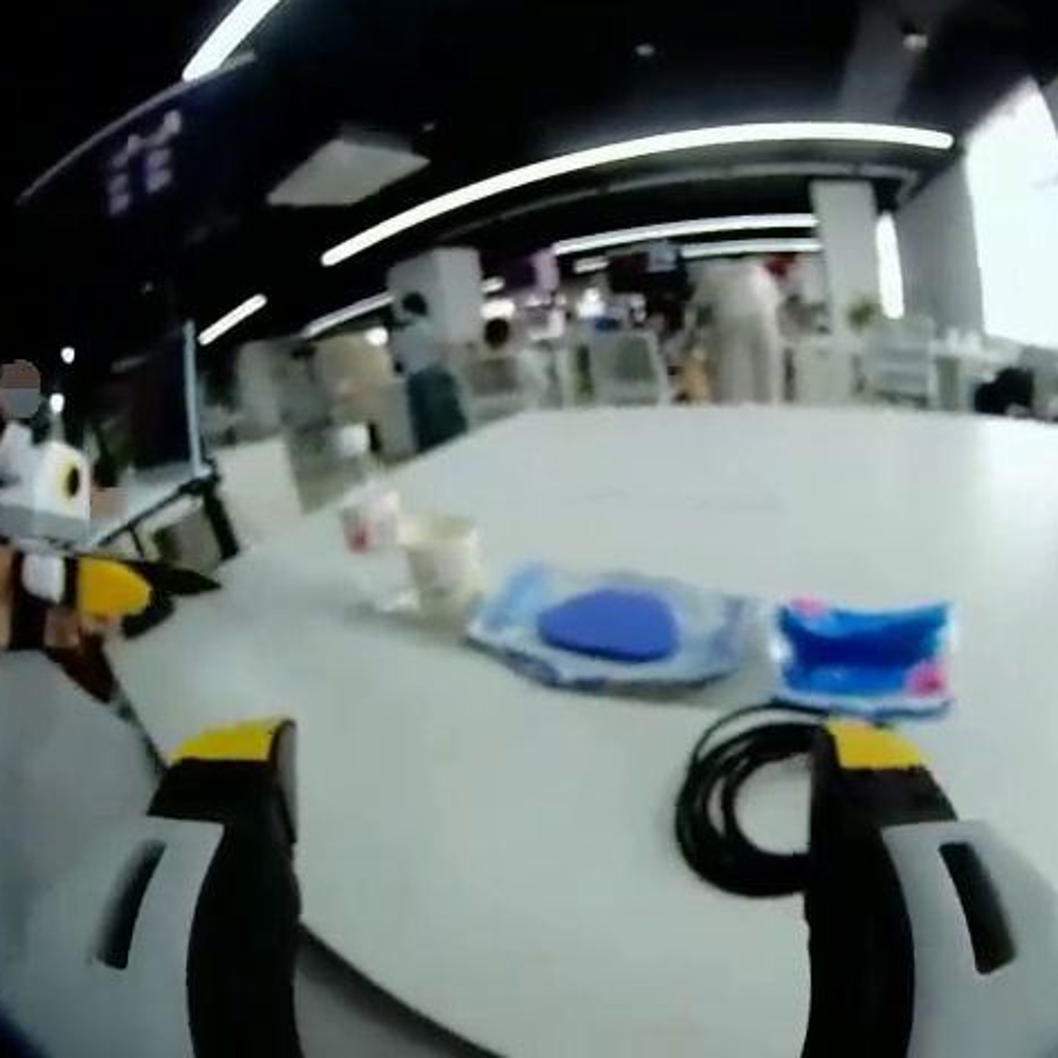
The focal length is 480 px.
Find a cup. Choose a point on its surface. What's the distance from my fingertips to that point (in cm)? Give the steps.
Where the fingertips would meet: pixel (587, 714), depth ~ 12.8 cm
Cup: pixel (441, 542), depth ~ 37.9 cm
Forward = object depth - fingertip depth = 37.9 - 12.8 = 25.1 cm
Right of the fingertips ~ -9.7 cm
Down from the fingertips ~ -3.7 cm
Distance = sqrt(forward**2 + right**2 + down**2) = sqrt(25.1**2 + (-9.7)**2 + (-3.7)**2) = 27.2 cm
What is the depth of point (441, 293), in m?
4.77
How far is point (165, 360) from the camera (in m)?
0.57
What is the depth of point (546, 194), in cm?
431.5
